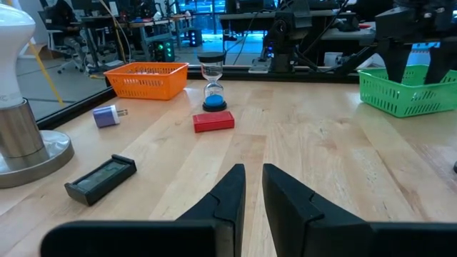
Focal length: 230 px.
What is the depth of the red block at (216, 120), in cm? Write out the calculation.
Actual span ≈ 6.1 cm
Endpoints: (193, 123), (234, 118)
Span in pixels = √((234 − 193)² + (123 − 118)²) = 41 px
Distance from the camera = focal length × actual span / span in pixels = 230 × 6.1 / 41 = 34.2 cm
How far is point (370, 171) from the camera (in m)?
0.26
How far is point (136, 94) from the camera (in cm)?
48.4
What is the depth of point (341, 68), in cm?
54.6
